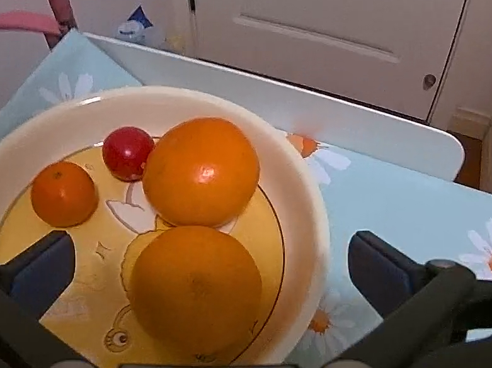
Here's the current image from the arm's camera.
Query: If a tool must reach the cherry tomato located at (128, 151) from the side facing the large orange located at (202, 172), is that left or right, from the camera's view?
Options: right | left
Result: right
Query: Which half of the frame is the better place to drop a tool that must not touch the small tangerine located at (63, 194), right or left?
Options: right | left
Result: right
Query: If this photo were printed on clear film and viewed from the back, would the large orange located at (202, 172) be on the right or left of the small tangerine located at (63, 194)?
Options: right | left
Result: left
